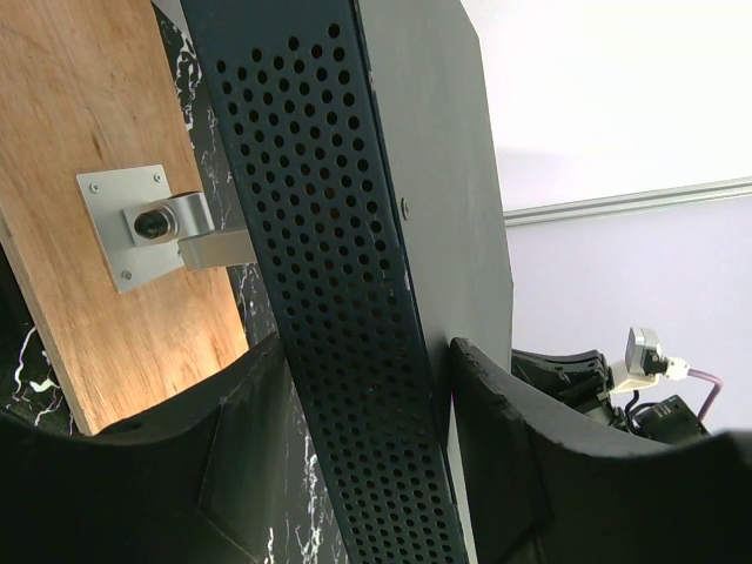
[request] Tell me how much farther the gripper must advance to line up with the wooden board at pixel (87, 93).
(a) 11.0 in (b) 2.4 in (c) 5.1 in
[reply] a
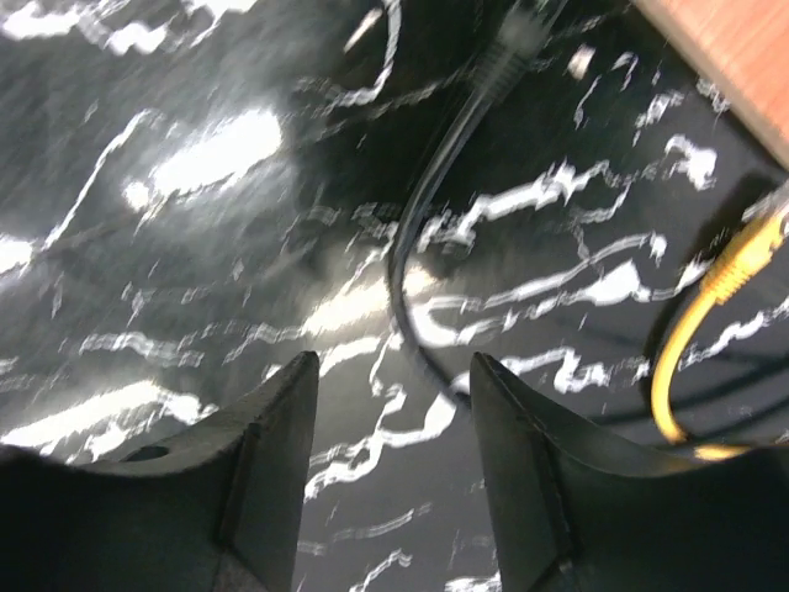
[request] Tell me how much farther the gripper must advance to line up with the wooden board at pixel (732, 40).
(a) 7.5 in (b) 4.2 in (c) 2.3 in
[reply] c
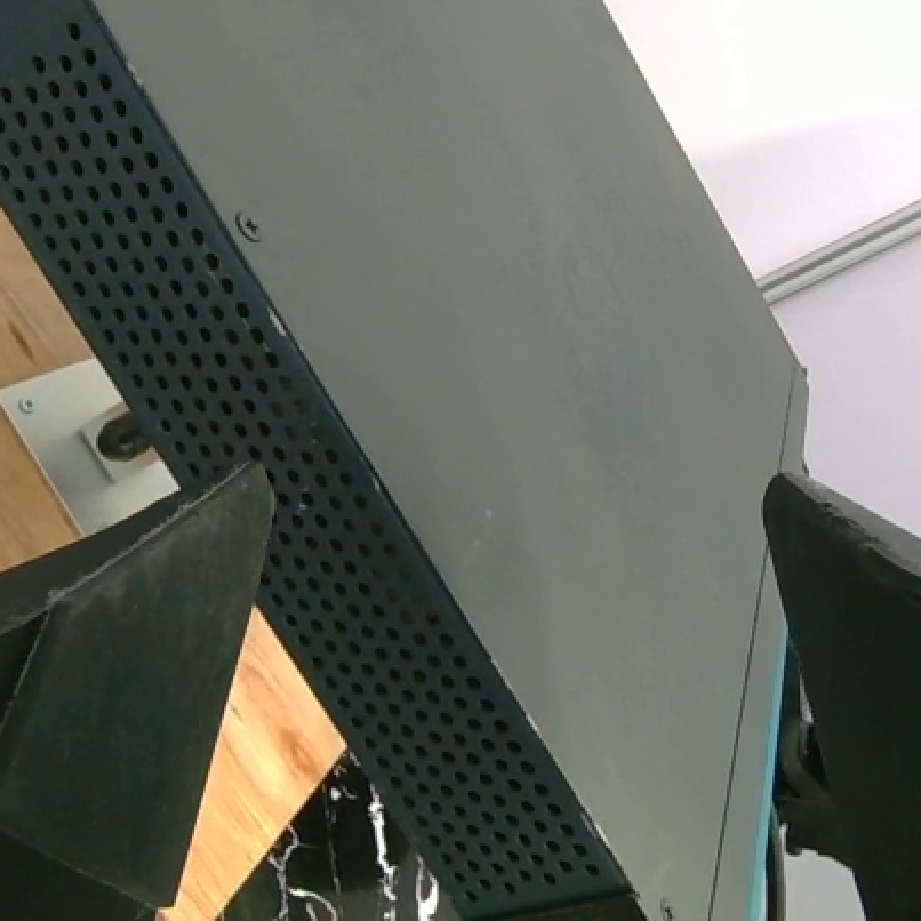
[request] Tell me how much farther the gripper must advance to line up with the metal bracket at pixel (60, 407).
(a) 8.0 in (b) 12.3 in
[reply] a
